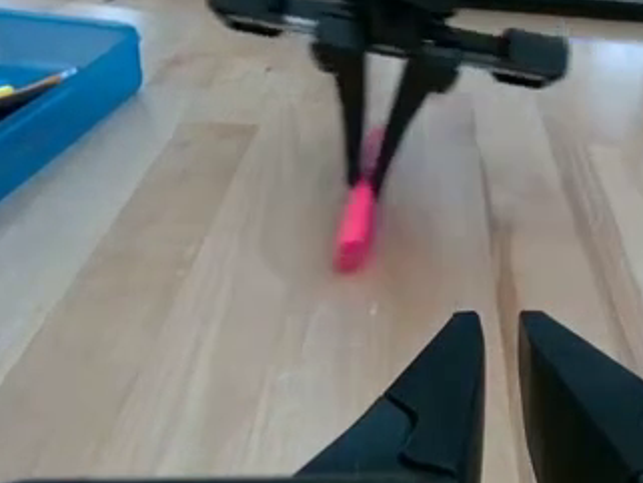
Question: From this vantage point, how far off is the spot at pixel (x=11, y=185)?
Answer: The spot at pixel (x=11, y=185) appears at a camera distance of 36.5 cm.

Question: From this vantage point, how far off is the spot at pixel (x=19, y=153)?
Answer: The spot at pixel (x=19, y=153) appears at a camera distance of 36.6 cm.

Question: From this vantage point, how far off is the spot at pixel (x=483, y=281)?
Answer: The spot at pixel (x=483, y=281) appears at a camera distance of 29.9 cm.

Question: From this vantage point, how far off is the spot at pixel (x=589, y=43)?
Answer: The spot at pixel (x=589, y=43) appears at a camera distance of 56.0 cm.

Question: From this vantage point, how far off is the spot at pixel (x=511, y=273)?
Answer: The spot at pixel (x=511, y=273) appears at a camera distance of 30.3 cm.

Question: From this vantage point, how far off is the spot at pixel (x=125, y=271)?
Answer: The spot at pixel (x=125, y=271) appears at a camera distance of 31.2 cm.

